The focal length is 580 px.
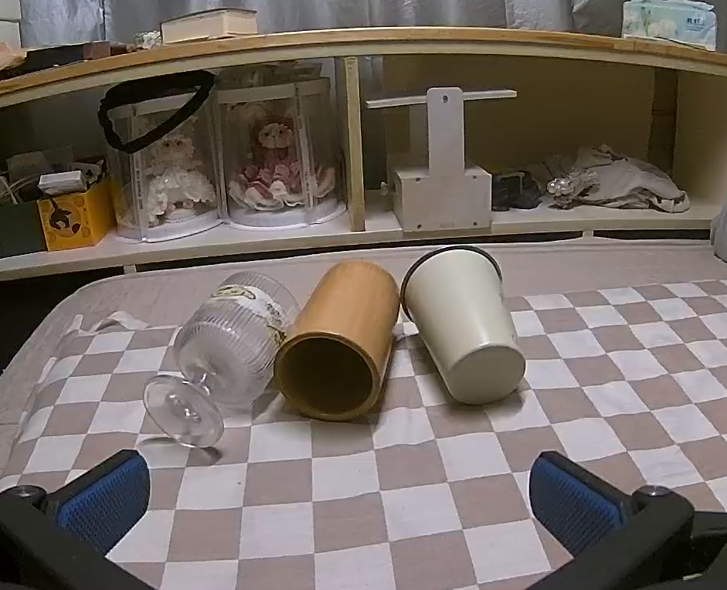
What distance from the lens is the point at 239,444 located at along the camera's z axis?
1.190ft

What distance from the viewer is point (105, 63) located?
67.1 cm

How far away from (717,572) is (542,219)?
0.83 meters

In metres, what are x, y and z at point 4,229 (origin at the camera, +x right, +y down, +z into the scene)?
(-0.580, -0.112, 0.802)

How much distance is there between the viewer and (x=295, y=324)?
1.248 feet

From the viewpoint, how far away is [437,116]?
2.459 ft

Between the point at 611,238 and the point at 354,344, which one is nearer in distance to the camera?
the point at 354,344

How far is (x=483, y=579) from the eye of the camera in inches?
10.23

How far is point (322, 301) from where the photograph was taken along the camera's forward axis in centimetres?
39.6

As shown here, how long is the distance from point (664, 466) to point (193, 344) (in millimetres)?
322

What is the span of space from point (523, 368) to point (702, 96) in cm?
89.0

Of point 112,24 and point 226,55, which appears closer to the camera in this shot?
point 226,55

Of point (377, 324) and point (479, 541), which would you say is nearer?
point (479, 541)

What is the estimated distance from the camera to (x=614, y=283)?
0.64 meters

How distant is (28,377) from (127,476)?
1.761ft

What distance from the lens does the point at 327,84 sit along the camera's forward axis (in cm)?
80.1

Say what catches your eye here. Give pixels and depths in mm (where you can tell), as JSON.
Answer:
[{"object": "clear stemmed glass", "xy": [225, 353]}, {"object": "long wooden shelf", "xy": [341, 129], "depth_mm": 828}, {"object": "bamboo cup", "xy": [338, 349]}, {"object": "cream cup", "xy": [469, 326], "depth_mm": 384}]

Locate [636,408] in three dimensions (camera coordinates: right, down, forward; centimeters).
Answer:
(19.6, 7.9, 37.5)
